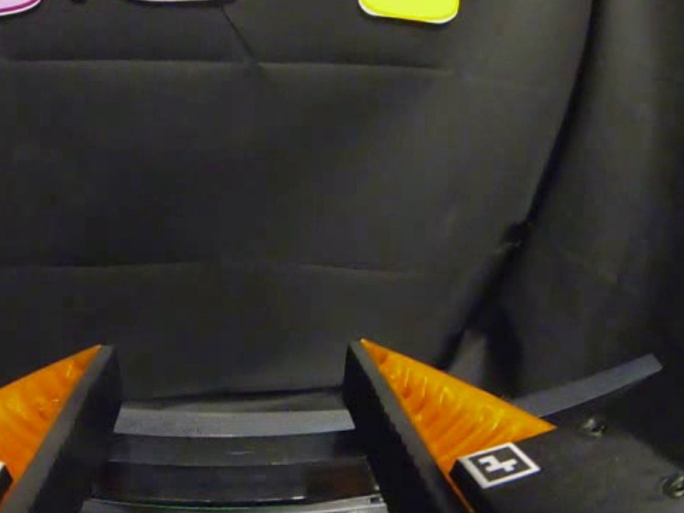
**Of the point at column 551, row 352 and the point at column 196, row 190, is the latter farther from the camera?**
no

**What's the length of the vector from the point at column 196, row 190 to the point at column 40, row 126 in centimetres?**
22.9 centimeters

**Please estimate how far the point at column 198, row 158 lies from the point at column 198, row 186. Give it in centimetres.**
4.6 centimeters

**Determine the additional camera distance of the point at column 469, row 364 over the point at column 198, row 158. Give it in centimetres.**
40.8 centimeters

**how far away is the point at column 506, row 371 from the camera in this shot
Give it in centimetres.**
88.6 centimeters

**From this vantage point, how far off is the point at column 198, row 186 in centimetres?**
58.0 centimeters

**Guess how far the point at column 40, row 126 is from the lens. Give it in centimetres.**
46.4 centimeters

